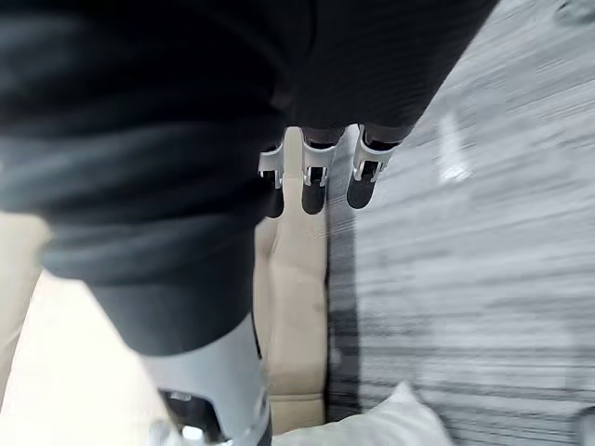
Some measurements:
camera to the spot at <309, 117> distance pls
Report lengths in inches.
3.3 in
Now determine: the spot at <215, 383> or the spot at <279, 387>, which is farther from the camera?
The spot at <279, 387>
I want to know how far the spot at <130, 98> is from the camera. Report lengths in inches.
1.7 in
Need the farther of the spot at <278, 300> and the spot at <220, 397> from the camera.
The spot at <278, 300>
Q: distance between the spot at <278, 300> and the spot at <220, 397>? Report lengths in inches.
15.9 in
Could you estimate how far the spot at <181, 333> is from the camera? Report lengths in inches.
2.5 in
